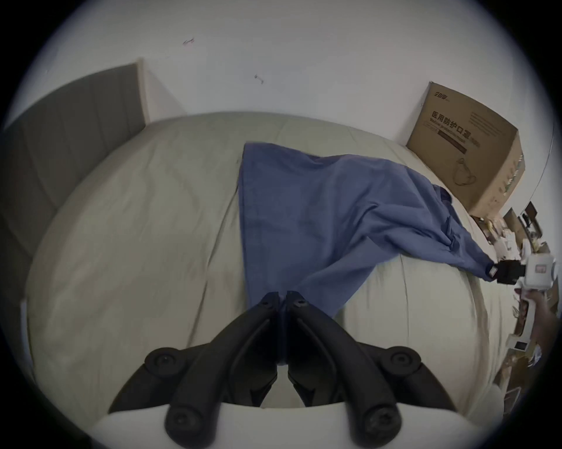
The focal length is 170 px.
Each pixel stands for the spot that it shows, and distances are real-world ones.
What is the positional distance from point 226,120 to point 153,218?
1.451 feet

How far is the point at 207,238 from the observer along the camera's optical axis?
0.173 m

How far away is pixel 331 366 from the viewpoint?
46mm

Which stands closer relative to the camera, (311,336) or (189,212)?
(311,336)

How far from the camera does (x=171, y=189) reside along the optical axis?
0.710ft

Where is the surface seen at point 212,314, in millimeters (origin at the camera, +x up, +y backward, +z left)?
(-78, -124, 59)

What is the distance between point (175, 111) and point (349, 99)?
85.4 centimetres

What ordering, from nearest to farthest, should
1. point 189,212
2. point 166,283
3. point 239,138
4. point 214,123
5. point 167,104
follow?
point 166,283
point 189,212
point 239,138
point 214,123
point 167,104

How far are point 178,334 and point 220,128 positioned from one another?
0.490 m

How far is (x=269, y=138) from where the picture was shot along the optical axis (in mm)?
381

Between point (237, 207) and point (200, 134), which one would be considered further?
point (200, 134)

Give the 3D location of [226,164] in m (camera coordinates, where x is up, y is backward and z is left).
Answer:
(0.110, -0.277, 0.097)

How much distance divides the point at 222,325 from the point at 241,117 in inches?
24.46

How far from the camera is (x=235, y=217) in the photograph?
0.199 metres

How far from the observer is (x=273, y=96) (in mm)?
611

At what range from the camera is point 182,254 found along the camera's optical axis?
0.155 m

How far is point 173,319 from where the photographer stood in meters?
0.112

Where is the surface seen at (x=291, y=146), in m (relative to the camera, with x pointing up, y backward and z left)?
(0.187, -0.364, -0.025)

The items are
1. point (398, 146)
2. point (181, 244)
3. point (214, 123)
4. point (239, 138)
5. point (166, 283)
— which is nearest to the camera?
point (166, 283)

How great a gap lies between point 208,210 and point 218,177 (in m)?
0.075

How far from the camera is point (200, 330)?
112mm

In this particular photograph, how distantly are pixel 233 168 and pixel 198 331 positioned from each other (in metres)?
0.248

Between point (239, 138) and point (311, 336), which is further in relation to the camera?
point (239, 138)
